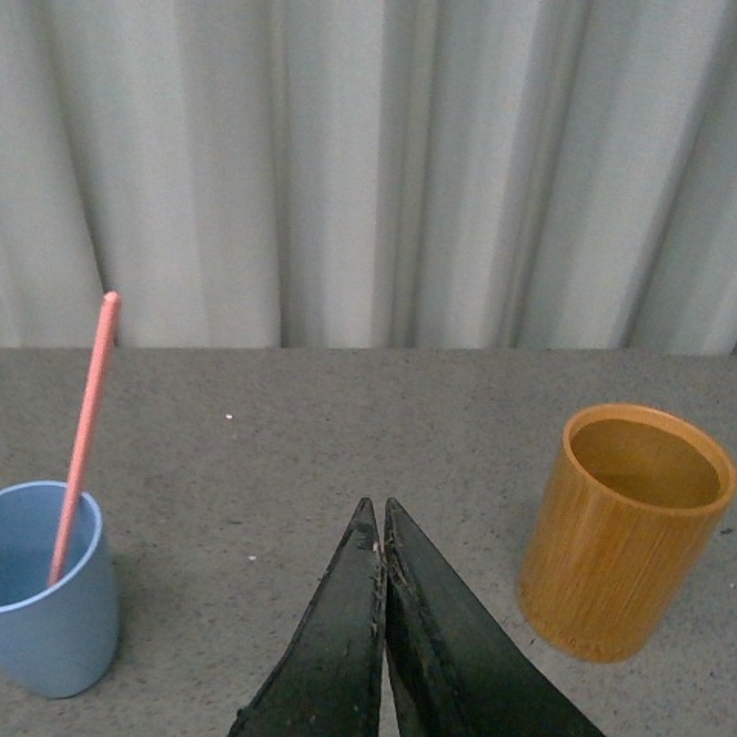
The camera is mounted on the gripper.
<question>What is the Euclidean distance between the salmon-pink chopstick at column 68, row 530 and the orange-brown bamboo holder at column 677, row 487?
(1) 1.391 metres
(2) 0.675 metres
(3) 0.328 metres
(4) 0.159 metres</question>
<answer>3</answer>
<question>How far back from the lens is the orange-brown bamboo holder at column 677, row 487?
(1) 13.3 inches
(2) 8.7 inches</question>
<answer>1</answer>
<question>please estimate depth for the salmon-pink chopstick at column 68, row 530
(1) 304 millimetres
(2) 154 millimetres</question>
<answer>1</answer>
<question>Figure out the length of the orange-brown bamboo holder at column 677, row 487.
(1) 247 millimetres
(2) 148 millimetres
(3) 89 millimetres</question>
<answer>2</answer>
